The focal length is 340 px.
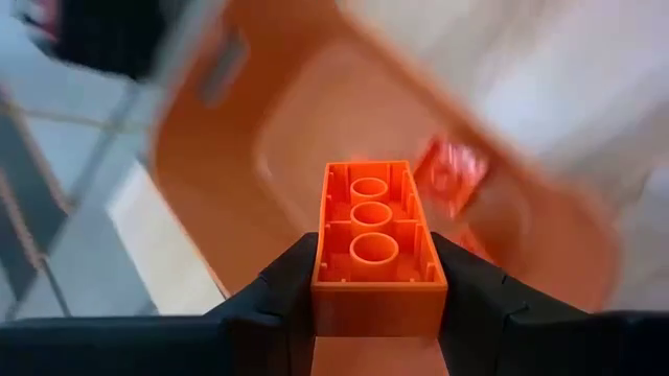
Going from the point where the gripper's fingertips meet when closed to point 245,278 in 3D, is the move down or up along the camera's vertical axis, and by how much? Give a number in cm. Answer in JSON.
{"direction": "down", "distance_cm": 3.0}

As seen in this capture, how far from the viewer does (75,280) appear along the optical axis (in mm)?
1844

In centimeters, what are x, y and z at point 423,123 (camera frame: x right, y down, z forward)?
(5.0, -3.9, 19.8)

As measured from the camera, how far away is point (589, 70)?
16.1 centimetres

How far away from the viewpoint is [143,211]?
0.318 metres

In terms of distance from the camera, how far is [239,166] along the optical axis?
23.8cm

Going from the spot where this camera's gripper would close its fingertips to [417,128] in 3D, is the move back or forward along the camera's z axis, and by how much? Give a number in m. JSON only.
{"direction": "forward", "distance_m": 0.090}

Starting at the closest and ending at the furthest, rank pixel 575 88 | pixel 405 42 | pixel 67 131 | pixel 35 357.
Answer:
pixel 35 357, pixel 575 88, pixel 405 42, pixel 67 131

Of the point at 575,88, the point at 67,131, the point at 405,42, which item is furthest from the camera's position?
the point at 67,131

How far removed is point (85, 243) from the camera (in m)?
1.815

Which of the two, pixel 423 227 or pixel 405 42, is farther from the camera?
pixel 405 42

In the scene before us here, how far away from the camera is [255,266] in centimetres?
19.7

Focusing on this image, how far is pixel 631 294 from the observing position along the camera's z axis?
160 mm

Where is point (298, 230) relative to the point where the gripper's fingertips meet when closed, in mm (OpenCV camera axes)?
(-37, 8, 126)

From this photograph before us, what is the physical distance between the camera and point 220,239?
0.198m

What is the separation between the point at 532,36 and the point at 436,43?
49mm

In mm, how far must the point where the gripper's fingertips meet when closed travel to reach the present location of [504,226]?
108

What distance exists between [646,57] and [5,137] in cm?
320.5

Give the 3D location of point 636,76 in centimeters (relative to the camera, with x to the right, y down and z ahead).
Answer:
(13.7, -5.2, 15.3)

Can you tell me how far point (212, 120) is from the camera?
216mm

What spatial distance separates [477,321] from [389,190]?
0.053m

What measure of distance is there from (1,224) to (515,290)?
321.2 centimetres

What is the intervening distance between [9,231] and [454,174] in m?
3.045

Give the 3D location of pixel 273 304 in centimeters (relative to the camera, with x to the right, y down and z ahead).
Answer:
(-1.2, 2.1, 6.3)

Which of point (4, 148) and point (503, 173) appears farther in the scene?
point (4, 148)

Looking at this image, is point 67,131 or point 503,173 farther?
point 67,131

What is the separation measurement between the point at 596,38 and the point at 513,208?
89 mm
